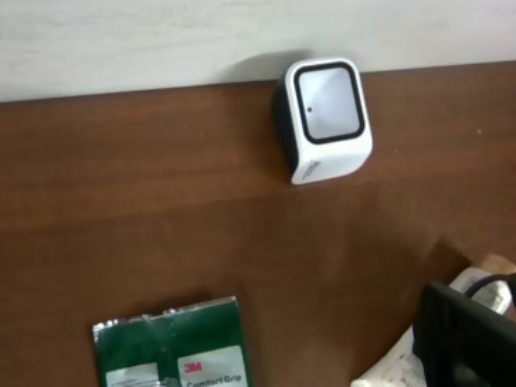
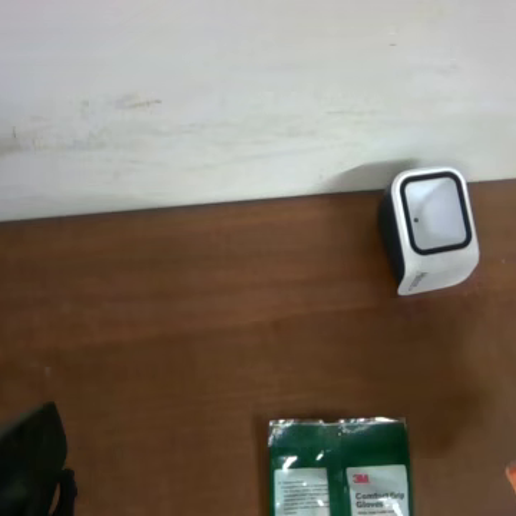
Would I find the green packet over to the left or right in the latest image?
Right.

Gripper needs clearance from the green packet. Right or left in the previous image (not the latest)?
Right.

